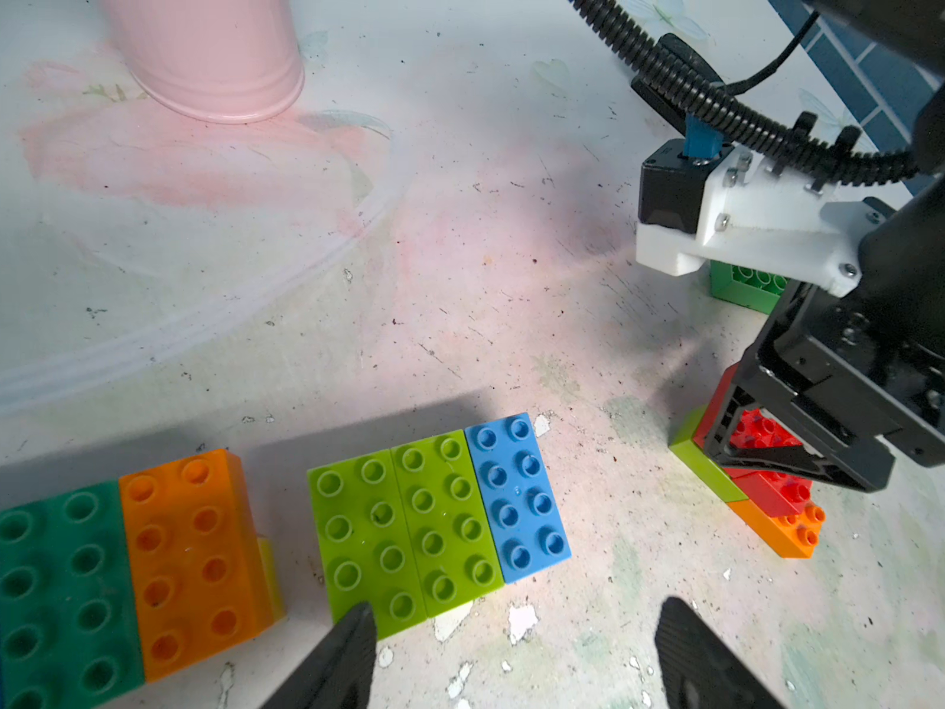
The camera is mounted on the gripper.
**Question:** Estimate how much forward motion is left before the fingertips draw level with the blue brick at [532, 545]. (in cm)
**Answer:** 5.9

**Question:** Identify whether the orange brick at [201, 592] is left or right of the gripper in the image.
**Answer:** left

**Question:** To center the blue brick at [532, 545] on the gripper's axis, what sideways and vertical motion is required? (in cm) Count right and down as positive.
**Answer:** [0.6, 4.7]

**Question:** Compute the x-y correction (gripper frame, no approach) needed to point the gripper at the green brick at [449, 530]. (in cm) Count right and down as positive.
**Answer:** [-2.8, 3.6]

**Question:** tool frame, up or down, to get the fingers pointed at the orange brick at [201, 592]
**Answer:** down

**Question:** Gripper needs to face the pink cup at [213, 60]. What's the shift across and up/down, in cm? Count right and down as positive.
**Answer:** [-15.8, -13.3]

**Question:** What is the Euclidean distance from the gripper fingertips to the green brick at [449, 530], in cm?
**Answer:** 7.2

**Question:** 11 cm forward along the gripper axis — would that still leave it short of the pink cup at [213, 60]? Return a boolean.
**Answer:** True

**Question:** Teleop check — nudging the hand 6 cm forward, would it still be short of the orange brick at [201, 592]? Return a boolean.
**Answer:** False

